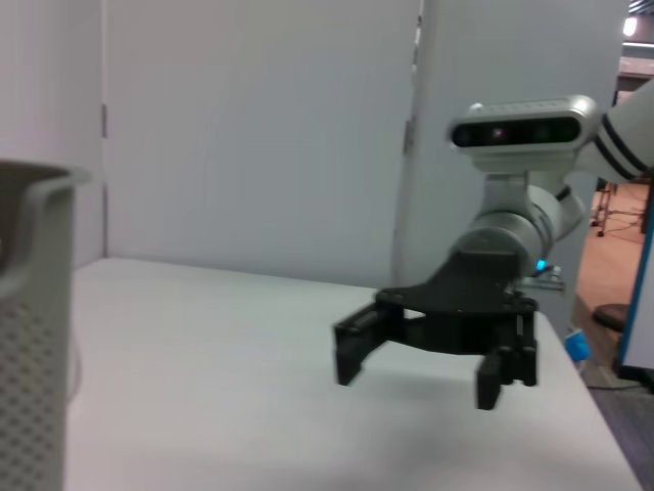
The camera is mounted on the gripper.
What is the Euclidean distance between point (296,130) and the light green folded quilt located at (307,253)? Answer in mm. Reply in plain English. I don't see any light green folded quilt in this image.
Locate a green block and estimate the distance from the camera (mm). I don't see a green block.
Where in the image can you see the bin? (36,327)
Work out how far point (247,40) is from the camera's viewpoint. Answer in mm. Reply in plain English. From where the picture was taken, point (247,40) is about 789 millimeters away.
